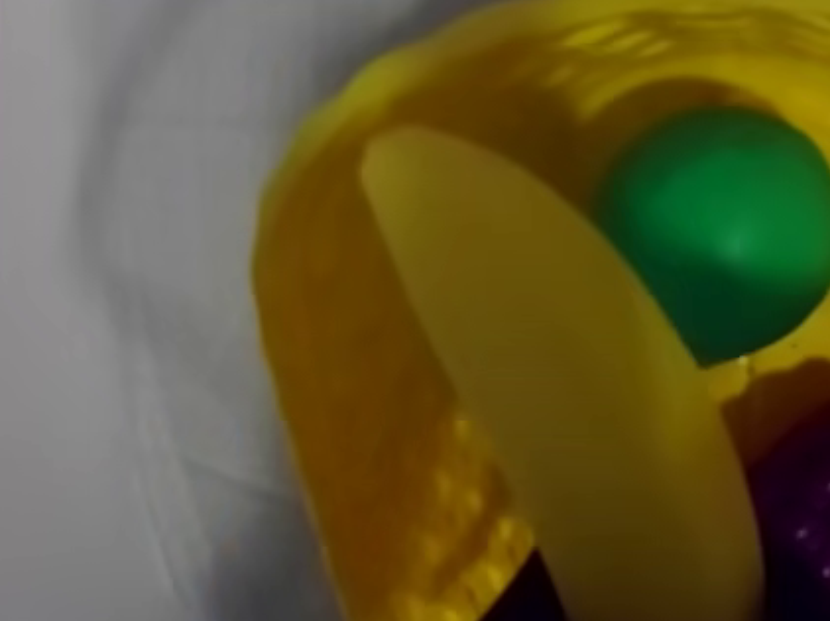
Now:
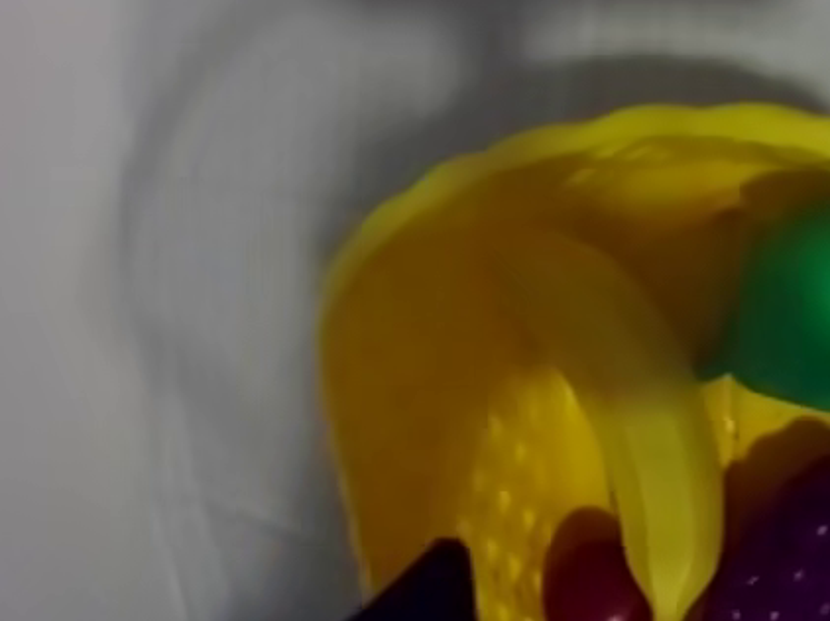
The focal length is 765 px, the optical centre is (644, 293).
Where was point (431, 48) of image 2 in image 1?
out of view
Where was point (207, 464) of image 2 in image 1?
[180, 421]
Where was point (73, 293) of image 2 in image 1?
[30, 249]
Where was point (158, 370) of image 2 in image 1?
[123, 323]
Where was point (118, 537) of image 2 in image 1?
[97, 503]
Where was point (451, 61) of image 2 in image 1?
out of view
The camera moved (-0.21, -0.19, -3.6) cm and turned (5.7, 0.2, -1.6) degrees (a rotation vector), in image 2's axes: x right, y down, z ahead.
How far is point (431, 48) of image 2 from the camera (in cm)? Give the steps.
Match in image 1: out of view, so can't triangulate
Estimated depth: about 27.5 cm
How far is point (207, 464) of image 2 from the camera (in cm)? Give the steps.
Match in image 1: (180, 421)
Lens distortion: too large to triangulate
Estimated depth: about 36.8 cm
